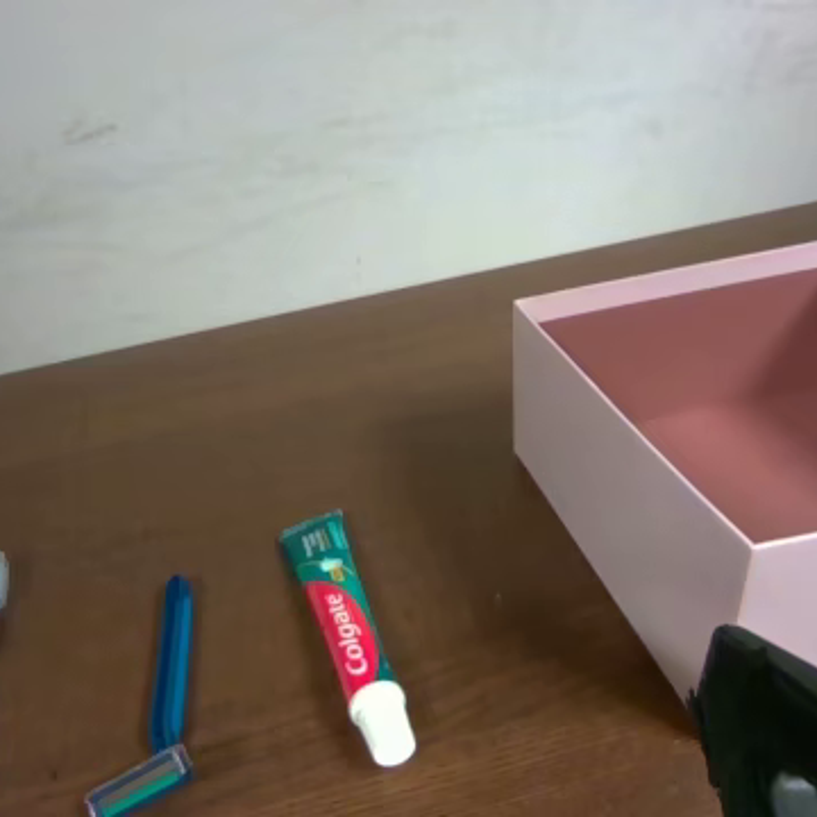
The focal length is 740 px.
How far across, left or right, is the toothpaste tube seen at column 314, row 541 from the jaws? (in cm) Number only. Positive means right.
-1.7
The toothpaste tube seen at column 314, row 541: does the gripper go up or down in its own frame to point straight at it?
down
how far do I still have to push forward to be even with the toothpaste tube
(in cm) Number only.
22.4
